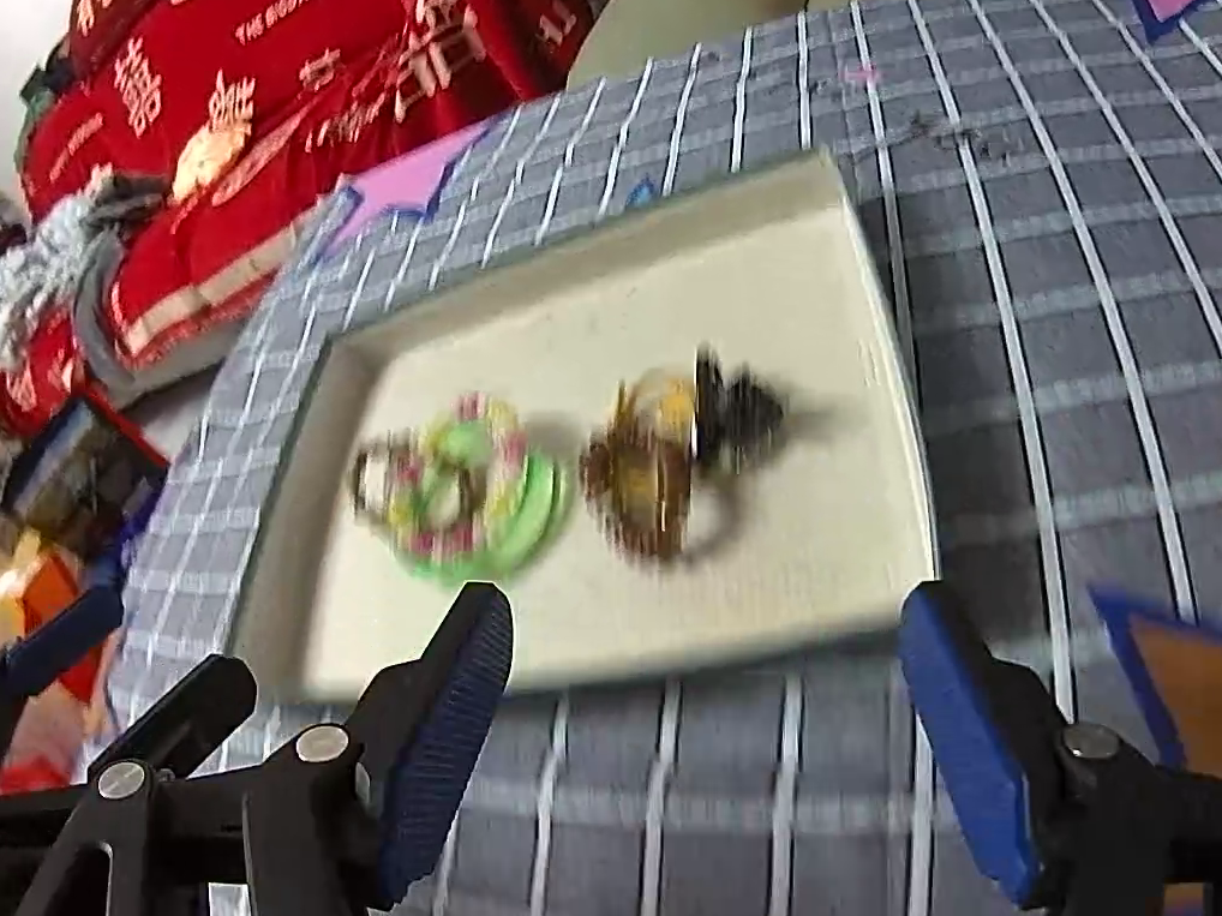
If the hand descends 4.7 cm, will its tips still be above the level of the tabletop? Yes.
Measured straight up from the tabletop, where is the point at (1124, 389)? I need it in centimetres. 0.0 cm.
